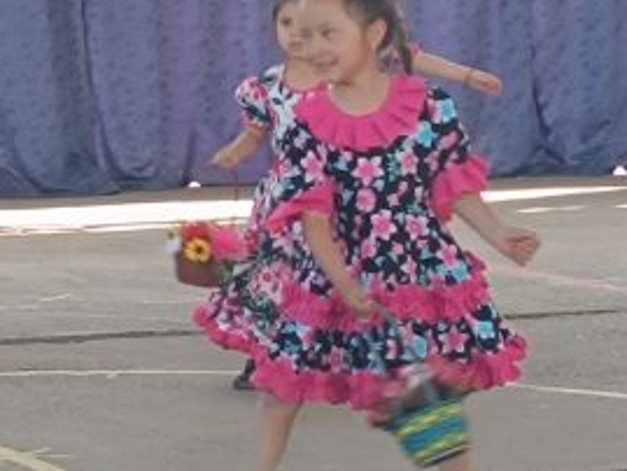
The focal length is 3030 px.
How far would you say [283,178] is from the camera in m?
6.89

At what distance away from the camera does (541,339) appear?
1057 cm

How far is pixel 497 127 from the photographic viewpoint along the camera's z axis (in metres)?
18.6

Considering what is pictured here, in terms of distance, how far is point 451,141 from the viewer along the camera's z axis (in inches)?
268

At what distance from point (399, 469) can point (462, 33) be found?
10751mm

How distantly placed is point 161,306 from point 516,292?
56.6 inches

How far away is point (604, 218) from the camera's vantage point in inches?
611

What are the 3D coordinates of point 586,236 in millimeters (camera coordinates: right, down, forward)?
(1285, 5, 14456)

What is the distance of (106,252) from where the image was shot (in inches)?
544

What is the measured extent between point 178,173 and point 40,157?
0.88m

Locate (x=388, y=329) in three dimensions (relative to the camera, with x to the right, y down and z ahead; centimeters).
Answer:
(16, 21, 664)

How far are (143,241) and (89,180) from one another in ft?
10.1

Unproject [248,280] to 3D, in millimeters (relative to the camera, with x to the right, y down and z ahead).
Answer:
(-195, 136, 9050)

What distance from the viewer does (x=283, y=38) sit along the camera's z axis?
30.0 ft

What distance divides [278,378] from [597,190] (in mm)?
11061

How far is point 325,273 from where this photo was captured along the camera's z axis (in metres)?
6.69

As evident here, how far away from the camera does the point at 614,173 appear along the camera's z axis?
18.8 m
